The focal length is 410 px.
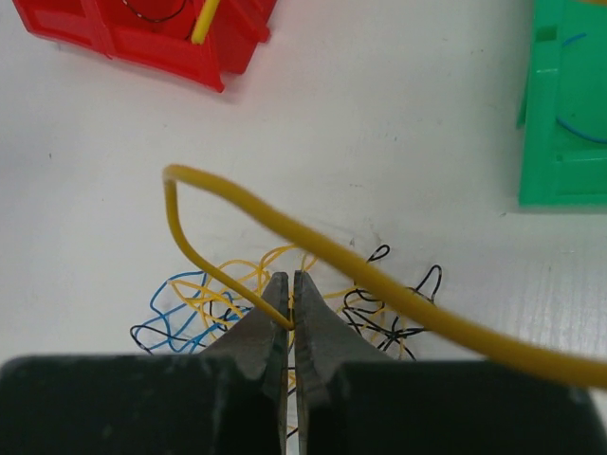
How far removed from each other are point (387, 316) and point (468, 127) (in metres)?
0.120

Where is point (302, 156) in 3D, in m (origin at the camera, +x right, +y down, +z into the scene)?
(-0.001, -0.048, 0.279)

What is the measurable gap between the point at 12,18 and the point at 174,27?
0.248 meters

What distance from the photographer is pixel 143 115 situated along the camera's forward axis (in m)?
0.342

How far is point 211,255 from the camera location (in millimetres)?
291

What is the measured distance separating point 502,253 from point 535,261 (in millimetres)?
16

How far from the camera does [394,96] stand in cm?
26.3

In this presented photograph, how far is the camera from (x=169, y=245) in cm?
30.6

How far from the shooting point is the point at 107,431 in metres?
0.029

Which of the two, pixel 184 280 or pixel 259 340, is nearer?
pixel 259 340

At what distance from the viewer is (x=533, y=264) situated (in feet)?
0.709

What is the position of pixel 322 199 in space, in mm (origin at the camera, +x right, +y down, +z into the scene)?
(13, -18, 267)

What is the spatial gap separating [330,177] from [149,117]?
0.173 m

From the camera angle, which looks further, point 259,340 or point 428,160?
point 428,160

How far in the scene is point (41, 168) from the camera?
37.9 centimetres

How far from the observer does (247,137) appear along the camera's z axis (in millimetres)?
298

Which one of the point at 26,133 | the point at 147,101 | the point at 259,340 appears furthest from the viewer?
the point at 26,133

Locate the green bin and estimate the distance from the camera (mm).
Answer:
[538, 114], 168 mm

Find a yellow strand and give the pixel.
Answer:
[424, 308]
